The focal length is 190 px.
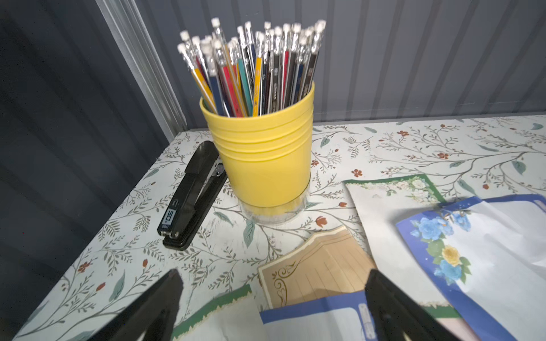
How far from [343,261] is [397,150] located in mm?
229

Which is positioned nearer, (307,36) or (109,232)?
(307,36)

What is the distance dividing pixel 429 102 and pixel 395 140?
0.491 ft

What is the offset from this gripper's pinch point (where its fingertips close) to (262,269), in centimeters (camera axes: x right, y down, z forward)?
(-1.2, 5.7, 12.7)

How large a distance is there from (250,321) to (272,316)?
0.074ft

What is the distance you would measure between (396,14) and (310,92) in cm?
29.8

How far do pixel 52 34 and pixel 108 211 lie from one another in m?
0.257

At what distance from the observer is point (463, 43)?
34.1 cm

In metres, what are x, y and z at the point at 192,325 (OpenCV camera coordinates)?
(-0.080, 0.146, 0.191)

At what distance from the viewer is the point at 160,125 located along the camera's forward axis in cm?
46.6

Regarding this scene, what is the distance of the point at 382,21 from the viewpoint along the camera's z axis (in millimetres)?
333

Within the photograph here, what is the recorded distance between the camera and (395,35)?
34.4 cm

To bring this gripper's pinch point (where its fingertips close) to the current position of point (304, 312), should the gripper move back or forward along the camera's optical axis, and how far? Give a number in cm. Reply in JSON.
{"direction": "forward", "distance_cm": 8.3}

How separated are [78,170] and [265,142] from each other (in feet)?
1.056

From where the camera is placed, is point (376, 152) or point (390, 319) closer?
point (390, 319)

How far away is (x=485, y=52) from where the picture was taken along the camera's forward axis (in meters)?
0.345

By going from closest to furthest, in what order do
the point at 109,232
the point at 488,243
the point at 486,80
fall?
the point at 488,243, the point at 109,232, the point at 486,80

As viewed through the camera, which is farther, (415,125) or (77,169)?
(415,125)

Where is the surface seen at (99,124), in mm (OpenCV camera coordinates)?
(-296, -74, 327)

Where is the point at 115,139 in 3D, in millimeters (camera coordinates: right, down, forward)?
(-292, -55, 356)

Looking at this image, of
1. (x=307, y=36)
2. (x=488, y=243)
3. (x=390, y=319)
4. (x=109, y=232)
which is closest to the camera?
(x=390, y=319)

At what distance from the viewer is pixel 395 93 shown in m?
0.407

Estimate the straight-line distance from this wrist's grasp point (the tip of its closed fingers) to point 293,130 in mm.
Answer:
113

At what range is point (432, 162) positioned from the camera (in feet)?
0.998

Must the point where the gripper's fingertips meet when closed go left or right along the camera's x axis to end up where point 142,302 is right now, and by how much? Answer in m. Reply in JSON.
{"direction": "left", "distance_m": 0.049}

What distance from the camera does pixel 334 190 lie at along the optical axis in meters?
0.290

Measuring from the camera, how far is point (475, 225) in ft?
0.723
